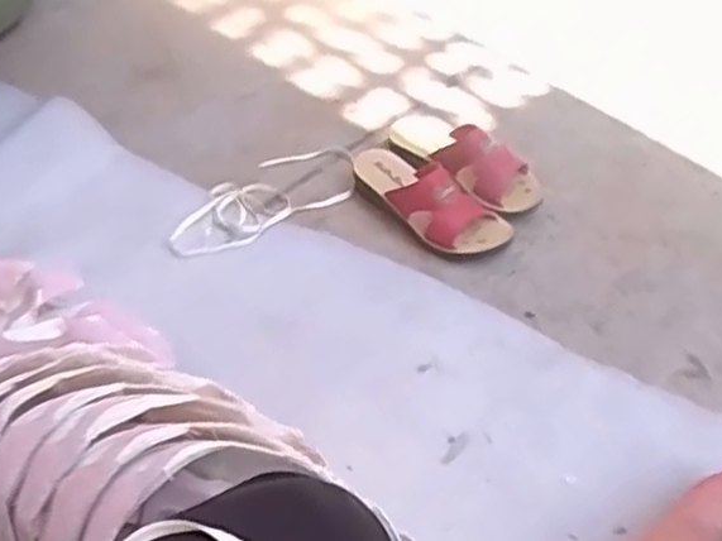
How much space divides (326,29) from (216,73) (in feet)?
0.634

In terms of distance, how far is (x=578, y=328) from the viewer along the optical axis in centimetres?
92.0

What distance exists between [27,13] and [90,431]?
97.0 centimetres

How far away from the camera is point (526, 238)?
3.323 ft

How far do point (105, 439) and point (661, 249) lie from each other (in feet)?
2.337

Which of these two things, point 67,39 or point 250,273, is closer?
point 250,273

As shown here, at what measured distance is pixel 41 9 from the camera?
133.0 centimetres

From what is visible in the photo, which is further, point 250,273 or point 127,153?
point 127,153

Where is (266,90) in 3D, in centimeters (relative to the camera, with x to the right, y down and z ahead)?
(-13.8, -26.3, 119.7)

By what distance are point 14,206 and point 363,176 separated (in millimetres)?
433

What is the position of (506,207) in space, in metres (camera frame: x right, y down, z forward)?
(0.180, -0.078, 1.002)

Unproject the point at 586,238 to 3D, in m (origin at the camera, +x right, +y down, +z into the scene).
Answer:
(0.269, -0.039, 0.964)

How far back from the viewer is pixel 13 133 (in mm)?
1105

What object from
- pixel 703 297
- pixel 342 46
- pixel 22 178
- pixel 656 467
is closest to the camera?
pixel 656 467

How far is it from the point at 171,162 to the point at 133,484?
26.25 inches

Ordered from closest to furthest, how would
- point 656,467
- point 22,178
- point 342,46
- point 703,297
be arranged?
point 656,467
point 703,297
point 22,178
point 342,46

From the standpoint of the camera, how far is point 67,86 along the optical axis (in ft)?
3.932

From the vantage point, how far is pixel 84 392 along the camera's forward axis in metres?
0.587

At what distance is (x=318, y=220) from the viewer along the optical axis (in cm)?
103.7

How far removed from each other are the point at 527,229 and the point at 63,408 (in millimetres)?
625

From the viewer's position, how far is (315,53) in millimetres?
1247

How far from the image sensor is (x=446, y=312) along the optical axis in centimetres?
92.3

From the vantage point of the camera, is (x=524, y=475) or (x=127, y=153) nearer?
(x=524, y=475)
